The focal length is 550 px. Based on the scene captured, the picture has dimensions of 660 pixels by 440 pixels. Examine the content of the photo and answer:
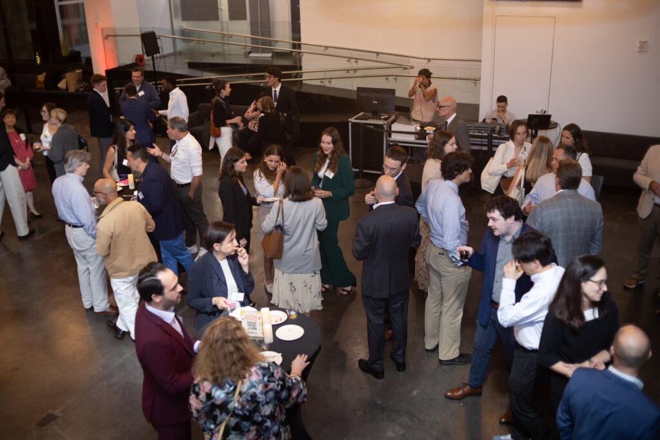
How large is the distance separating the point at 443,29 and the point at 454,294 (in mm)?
8824

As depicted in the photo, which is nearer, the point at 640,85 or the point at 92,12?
the point at 640,85

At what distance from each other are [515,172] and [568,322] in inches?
125

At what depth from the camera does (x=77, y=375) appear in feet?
15.3

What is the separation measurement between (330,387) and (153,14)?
45.3ft

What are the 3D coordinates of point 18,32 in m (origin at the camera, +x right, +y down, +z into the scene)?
(-9.34, -5.62, 16.61)

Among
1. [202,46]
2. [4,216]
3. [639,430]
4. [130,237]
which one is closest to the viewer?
[639,430]

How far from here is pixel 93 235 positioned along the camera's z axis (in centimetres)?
517

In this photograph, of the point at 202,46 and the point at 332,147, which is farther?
the point at 202,46

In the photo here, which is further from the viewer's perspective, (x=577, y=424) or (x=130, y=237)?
(x=130, y=237)

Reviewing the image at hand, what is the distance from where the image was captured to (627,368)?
2.51 metres

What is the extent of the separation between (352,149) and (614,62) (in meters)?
4.24

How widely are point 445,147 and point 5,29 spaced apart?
52.7 feet

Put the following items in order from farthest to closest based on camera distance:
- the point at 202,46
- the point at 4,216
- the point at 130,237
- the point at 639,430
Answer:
the point at 202,46 > the point at 4,216 > the point at 130,237 > the point at 639,430

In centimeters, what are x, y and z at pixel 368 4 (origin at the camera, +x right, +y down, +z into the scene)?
(88, -487, 1253)

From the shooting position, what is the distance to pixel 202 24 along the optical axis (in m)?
14.4

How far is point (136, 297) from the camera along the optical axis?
5012 mm

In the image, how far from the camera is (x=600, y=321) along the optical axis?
9.69 feet

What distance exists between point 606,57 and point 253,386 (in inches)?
320

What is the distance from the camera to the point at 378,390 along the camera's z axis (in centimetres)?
434

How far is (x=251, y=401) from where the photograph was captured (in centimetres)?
263

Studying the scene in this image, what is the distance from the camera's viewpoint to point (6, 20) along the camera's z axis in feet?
53.6

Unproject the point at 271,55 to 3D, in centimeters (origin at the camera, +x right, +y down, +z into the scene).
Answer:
(-138, -387, 1302)
